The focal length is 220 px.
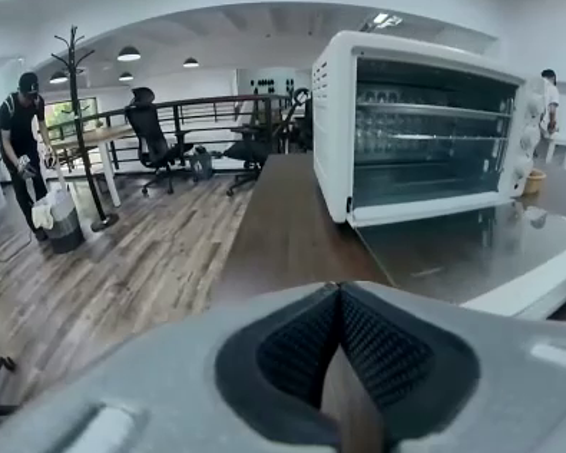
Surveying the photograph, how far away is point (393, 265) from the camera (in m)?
0.25

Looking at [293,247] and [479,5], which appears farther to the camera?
[479,5]

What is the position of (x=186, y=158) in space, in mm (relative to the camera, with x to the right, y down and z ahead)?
(-1218, -792, 2597)

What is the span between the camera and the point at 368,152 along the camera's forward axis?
1.613 feet

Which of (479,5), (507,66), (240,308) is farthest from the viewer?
(479,5)

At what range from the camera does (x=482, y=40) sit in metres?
1.59

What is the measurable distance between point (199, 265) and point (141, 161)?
1.64m

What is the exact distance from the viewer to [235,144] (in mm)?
2124

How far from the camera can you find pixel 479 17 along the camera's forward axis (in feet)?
4.07

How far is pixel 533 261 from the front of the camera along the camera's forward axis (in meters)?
0.18

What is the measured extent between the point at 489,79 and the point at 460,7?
3.36m

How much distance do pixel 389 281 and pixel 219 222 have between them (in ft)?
5.62

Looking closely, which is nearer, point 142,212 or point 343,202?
point 343,202

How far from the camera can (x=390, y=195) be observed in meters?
0.34

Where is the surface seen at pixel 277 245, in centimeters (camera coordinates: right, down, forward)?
(-0.8, 2.8, 32.0)

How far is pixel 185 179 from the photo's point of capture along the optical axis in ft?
9.07

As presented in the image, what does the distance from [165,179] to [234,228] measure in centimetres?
172.5
